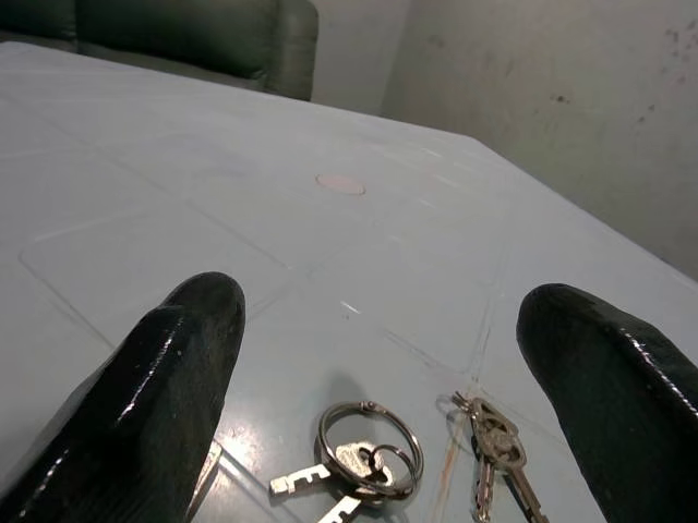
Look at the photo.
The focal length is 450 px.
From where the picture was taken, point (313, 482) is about 5.9 in away.
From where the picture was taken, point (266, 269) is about 10.2 in away.
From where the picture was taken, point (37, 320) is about 7.1 in away.
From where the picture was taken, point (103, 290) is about 8.1 in away.
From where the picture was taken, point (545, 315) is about 3.7 in away.
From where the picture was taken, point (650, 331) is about 2.9 in away.
